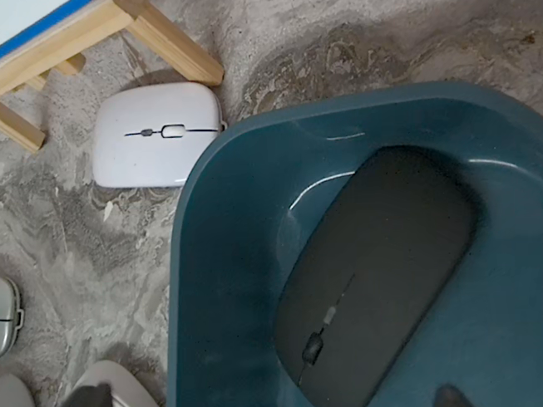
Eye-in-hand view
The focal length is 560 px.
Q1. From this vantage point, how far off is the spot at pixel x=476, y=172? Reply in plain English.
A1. The camera is separated from the spot at pixel x=476, y=172 by 9.1 inches.

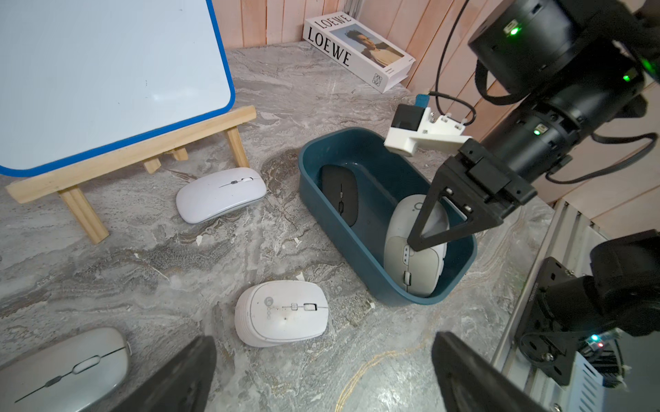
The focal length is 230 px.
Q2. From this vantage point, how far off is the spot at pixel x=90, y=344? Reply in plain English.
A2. The camera is separated from the spot at pixel x=90, y=344 by 7.6 inches.

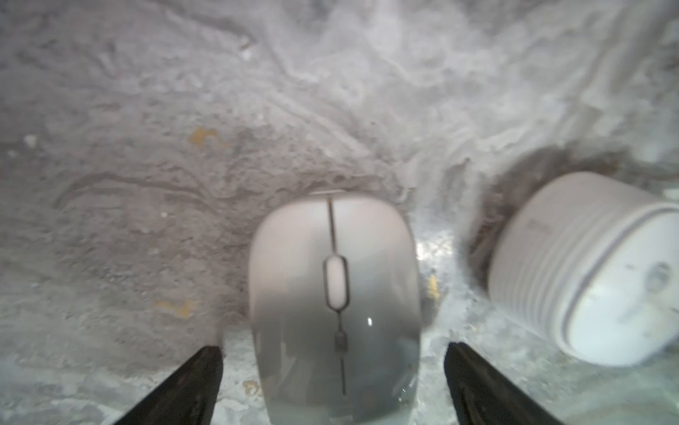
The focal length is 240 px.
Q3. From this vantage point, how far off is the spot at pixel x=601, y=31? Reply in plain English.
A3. The camera is separated from the spot at pixel x=601, y=31 by 3.1 inches.

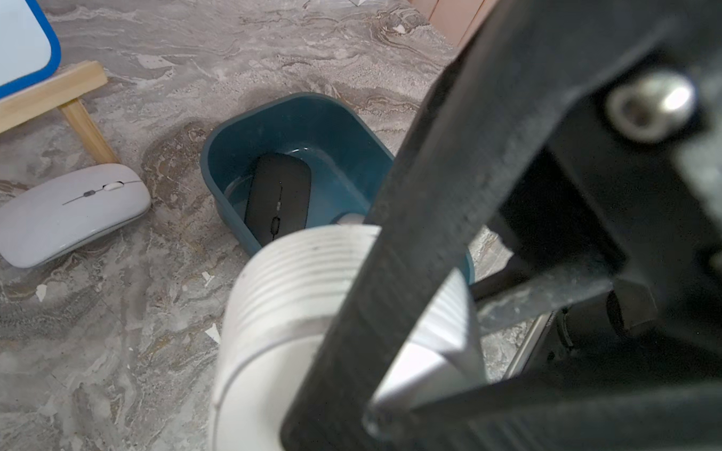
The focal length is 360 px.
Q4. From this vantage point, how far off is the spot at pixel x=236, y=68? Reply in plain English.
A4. The camera is separated from the spot at pixel x=236, y=68 by 16.6 inches.

